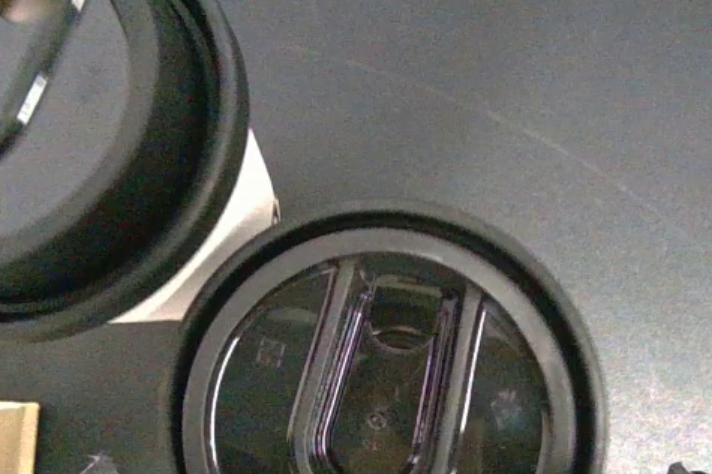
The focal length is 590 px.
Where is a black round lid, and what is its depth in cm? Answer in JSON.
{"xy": [332, 338], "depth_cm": 10.6}
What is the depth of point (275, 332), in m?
0.108
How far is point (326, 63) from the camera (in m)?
0.226
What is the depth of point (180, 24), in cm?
10.7
